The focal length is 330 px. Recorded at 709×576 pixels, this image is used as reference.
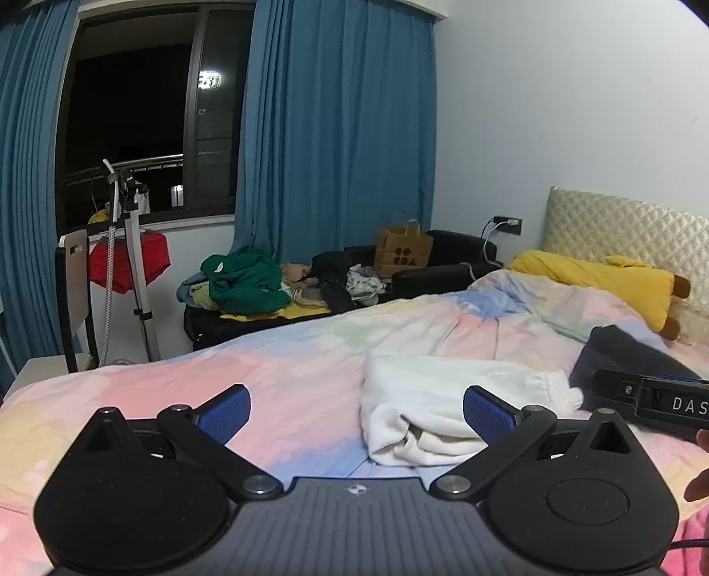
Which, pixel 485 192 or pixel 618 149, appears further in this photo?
pixel 485 192

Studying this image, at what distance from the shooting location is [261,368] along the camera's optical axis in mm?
741

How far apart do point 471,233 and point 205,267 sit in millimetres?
1738

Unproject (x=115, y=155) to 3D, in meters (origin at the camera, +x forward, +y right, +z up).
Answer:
(1.581, -1.608, 1.010)

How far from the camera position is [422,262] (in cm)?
221.3

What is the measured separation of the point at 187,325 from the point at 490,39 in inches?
108.11

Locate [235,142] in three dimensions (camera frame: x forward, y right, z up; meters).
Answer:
(1.841, -0.794, 1.063)

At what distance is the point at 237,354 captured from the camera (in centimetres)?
77.2

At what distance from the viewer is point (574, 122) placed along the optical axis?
1.398 metres

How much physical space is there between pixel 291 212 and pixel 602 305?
5.717ft

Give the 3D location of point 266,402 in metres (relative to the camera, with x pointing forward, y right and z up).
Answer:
(0.635, -0.186, -0.190)

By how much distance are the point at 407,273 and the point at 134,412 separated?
1.291 m

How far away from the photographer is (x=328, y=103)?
1.807m

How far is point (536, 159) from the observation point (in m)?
1.668

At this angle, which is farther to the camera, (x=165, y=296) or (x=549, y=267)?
(x=165, y=296)

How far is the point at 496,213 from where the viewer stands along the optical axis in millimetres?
1995

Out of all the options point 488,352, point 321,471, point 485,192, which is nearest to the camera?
point 321,471

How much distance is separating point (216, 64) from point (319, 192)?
1.163 meters

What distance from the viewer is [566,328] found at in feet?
3.308

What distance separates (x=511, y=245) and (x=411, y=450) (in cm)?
181.0

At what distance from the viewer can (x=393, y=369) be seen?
2.387 feet

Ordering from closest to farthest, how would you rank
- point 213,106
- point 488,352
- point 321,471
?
point 321,471, point 488,352, point 213,106

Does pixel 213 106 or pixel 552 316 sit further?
pixel 213 106
